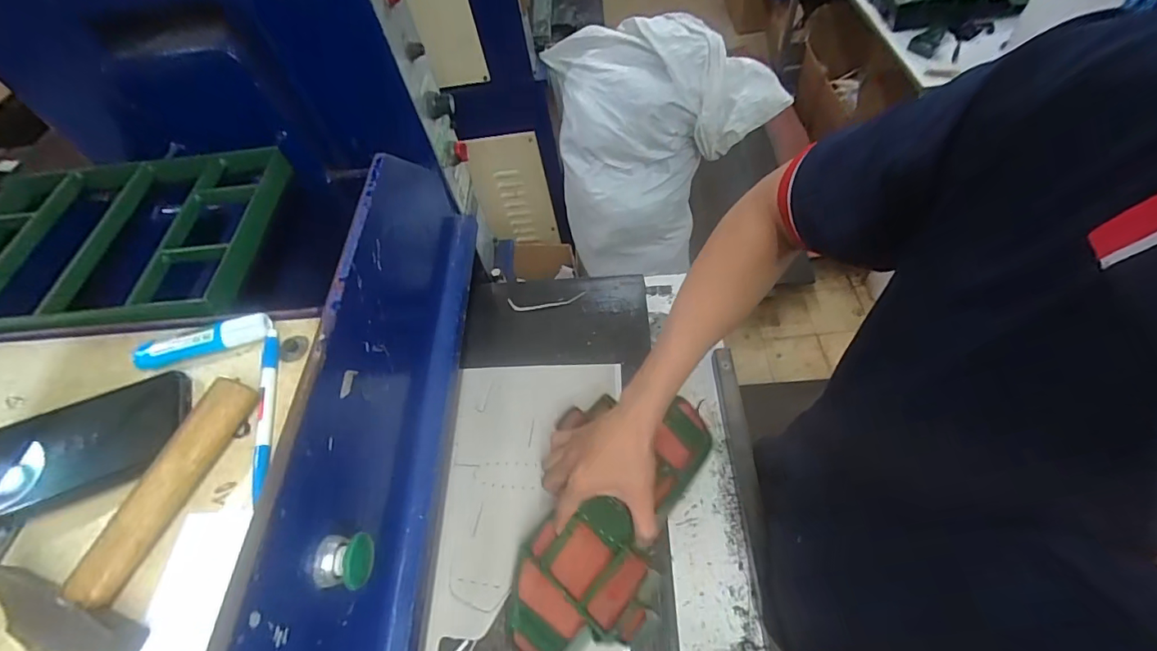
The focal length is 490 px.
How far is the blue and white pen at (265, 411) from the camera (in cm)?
35.2
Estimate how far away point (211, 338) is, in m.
0.38
